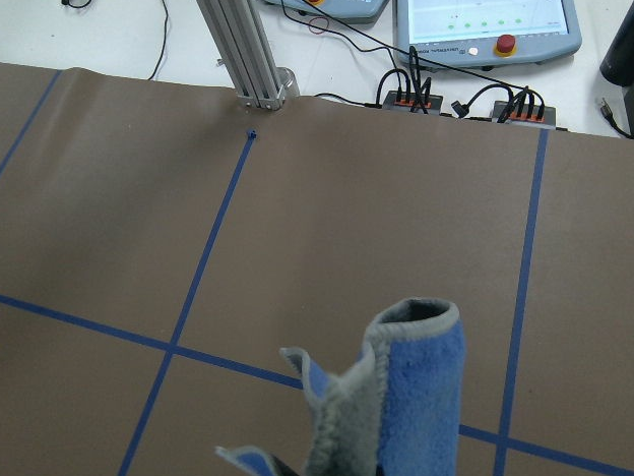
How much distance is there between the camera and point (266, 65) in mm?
632

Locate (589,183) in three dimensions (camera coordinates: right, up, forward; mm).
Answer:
(342, 68, 587)

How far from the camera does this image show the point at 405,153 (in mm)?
647

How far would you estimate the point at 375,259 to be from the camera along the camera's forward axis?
0.592 metres

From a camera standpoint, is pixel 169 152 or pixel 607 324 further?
pixel 169 152

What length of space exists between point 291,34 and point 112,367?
685 mm

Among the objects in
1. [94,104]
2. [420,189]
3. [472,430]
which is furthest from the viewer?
[94,104]

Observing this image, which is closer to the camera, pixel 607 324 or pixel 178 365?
pixel 607 324

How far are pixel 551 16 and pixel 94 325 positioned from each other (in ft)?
2.842

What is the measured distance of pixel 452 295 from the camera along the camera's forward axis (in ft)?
1.830

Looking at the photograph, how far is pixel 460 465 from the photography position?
0.485 m

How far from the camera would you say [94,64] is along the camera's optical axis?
0.977 meters

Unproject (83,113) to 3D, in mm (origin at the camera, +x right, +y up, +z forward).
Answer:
(-386, 206, 777)

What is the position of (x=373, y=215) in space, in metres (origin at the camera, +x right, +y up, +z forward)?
(0.074, 0.030, 0.617)

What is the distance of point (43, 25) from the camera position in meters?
1.057

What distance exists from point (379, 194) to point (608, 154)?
11.61 inches

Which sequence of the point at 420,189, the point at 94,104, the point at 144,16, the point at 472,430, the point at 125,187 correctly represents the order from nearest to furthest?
1. the point at 472,430
2. the point at 420,189
3. the point at 125,187
4. the point at 94,104
5. the point at 144,16

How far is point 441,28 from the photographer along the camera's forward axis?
0.826 m

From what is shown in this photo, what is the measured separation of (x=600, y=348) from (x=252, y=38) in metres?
0.543

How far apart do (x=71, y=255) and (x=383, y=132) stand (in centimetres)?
47.6

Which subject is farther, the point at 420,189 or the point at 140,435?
the point at 420,189

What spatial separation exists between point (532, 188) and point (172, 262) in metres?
0.482

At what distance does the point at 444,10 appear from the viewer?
0.844m
